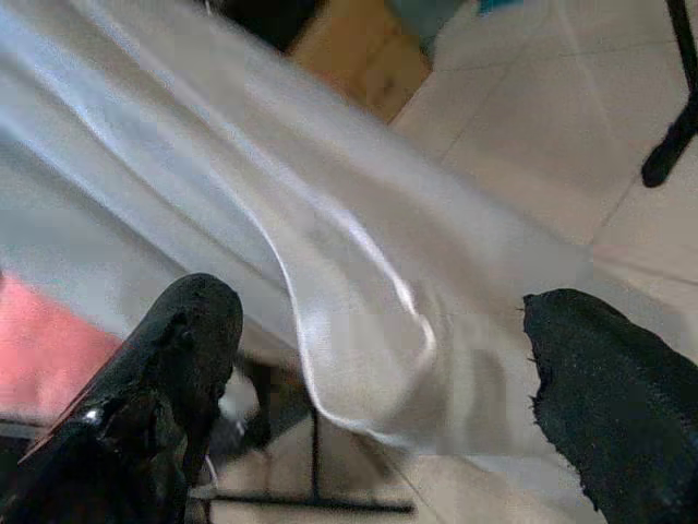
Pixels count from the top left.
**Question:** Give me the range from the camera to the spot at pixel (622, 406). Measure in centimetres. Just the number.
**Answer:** 6.7

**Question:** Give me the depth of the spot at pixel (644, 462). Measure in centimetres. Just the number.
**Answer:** 6.3

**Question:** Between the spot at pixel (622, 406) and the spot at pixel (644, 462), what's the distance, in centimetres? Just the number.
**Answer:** 0.8

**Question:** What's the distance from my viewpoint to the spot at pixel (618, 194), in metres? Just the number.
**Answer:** 0.843

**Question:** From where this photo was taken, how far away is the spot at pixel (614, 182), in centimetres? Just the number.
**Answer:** 85.6

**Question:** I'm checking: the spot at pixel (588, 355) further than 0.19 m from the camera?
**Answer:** no

